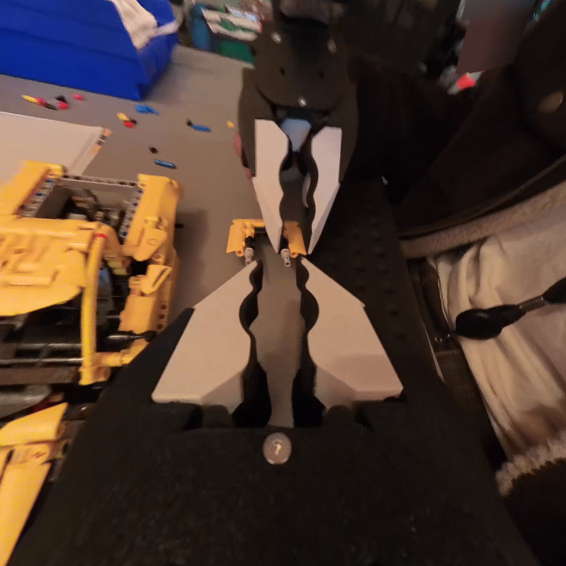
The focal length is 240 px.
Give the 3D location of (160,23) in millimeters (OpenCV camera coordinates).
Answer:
(-214, -453, 414)

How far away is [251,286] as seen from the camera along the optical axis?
10.6 centimetres

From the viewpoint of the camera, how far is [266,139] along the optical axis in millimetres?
182

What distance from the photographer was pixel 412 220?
331mm

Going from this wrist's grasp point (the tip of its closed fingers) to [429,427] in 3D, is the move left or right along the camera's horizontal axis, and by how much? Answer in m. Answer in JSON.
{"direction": "right", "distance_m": 0.035}

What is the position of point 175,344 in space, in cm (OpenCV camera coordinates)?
(-3.5, 2.0, 7.8)

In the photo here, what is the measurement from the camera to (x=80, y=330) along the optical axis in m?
0.132

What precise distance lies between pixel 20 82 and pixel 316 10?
42.4 centimetres

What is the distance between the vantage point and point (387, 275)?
22.2cm

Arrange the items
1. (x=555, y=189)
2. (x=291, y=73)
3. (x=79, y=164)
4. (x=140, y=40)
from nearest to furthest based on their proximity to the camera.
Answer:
(x=291, y=73)
(x=555, y=189)
(x=79, y=164)
(x=140, y=40)

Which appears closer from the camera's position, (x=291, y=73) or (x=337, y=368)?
(x=337, y=368)

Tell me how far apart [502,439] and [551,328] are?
10.2 cm

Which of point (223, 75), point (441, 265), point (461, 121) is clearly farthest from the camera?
point (223, 75)

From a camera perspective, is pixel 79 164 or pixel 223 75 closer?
pixel 79 164

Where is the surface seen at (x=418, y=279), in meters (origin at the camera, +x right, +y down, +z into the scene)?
(0.191, -0.004, 0.336)

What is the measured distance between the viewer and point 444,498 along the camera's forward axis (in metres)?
0.043

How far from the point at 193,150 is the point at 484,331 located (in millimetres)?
389

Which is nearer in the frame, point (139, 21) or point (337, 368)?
point (337, 368)

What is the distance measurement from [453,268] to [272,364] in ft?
0.908

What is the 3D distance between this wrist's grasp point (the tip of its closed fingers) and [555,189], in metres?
0.237

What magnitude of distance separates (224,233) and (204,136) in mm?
190

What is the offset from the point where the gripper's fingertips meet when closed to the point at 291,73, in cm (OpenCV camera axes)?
(0.6, -13.7, 1.9)

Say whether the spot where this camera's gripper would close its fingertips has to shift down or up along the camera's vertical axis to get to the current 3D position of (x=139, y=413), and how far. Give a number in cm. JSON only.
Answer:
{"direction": "down", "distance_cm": 4.7}

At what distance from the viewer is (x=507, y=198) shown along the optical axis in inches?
8.57

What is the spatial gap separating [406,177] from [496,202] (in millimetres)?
125

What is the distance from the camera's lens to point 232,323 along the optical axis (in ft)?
0.285

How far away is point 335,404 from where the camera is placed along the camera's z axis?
0.229 feet
